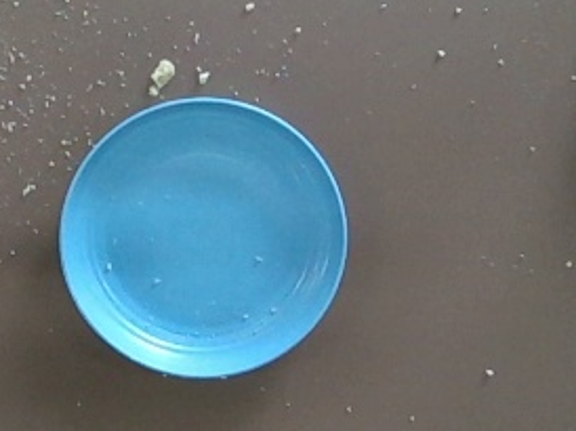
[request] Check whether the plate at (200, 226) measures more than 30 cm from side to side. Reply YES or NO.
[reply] NO
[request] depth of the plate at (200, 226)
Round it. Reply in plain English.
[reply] The camera's distance to the plate at (200, 226) comes out to 58 cm.
